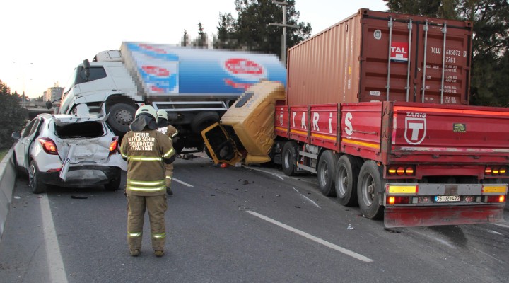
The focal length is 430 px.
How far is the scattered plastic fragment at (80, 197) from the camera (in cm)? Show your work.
Edge pixels: (70, 196), (88, 198)
Actual span ≈ 32.7 cm
Apparent span = √((88 − 70)² + (198 − 196)²) = 18 px
Distance from the camera = focal length × actual span / apparent span = 430 × 32.7 / 18 = 781.2 cm
